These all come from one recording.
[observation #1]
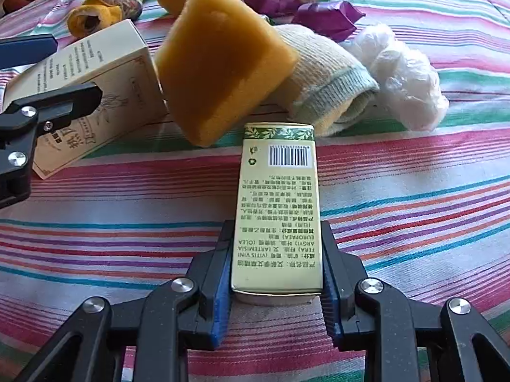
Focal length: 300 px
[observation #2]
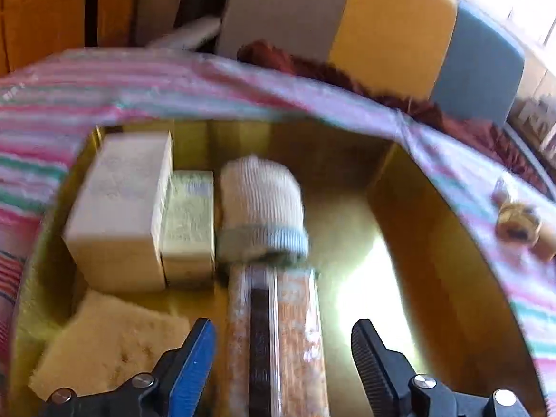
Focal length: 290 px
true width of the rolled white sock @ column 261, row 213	5.2 centimeters.
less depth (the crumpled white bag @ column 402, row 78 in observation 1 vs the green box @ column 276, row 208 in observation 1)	The green box.
